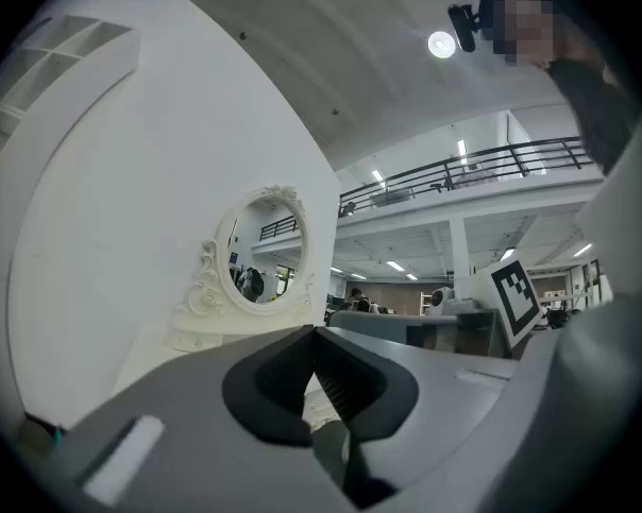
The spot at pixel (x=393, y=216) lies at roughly three hundred five centimetres from the camera.
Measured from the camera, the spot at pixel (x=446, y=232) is two hundred eighty-three centimetres away.
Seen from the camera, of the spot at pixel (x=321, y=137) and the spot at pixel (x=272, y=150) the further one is the spot at pixel (x=321, y=137).
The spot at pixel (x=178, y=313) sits forty-seven centimetres from the camera.
